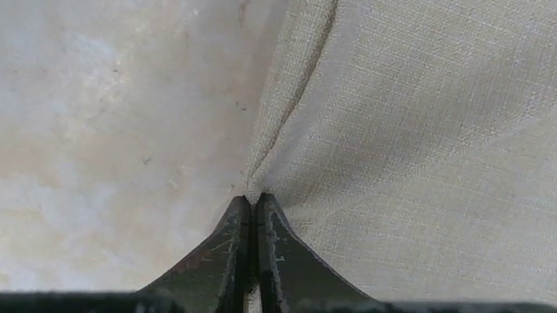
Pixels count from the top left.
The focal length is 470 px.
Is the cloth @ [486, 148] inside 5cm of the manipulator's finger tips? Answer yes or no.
no

